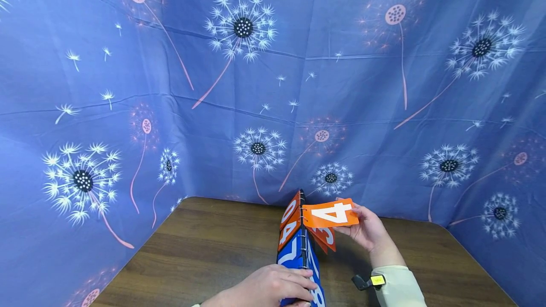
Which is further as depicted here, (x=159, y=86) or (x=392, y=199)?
(x=392, y=199)

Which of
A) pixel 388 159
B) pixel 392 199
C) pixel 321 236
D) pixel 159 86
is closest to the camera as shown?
pixel 321 236

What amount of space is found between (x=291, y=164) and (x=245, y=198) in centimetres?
26.3

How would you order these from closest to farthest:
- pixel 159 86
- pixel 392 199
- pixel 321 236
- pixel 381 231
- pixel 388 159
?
pixel 381 231 → pixel 321 236 → pixel 159 86 → pixel 388 159 → pixel 392 199

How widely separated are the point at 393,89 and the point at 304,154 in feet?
1.055

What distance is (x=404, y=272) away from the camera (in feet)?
1.346

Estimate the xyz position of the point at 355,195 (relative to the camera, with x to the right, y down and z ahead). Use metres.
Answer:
(0.321, 0.170, 0.727)

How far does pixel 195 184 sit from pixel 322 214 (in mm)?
519

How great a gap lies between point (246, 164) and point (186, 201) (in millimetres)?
347

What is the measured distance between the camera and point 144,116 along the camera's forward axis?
51.9 centimetres

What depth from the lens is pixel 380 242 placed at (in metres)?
0.451

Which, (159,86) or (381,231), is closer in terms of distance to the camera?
(381,231)

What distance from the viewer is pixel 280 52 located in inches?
20.95

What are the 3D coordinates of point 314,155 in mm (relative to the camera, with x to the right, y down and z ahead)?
(154, 8, 649)

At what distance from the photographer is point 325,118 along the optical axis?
0.585 meters

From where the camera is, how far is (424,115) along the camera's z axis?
600 mm

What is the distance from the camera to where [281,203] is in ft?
2.546

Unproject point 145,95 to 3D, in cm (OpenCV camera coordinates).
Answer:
(-33.4, -17.8, 54.2)

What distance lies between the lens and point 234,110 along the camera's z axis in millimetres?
620

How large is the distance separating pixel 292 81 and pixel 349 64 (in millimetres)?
155

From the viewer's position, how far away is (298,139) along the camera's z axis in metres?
0.625

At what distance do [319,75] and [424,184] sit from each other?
22.55 inches

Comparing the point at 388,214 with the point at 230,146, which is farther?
the point at 388,214
